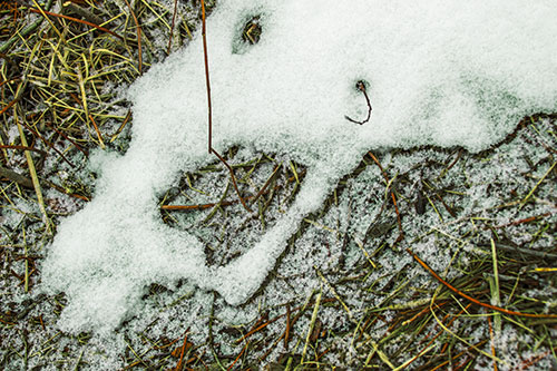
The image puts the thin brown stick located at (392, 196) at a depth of 52 centimetres.
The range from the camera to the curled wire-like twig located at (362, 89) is 52 centimetres.
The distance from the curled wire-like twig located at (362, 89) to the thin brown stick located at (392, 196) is 14 centimetres.
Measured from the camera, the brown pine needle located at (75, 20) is 54 centimetres away.
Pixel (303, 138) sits 53 centimetres from the camera.
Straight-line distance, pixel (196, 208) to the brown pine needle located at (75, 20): 29 centimetres.
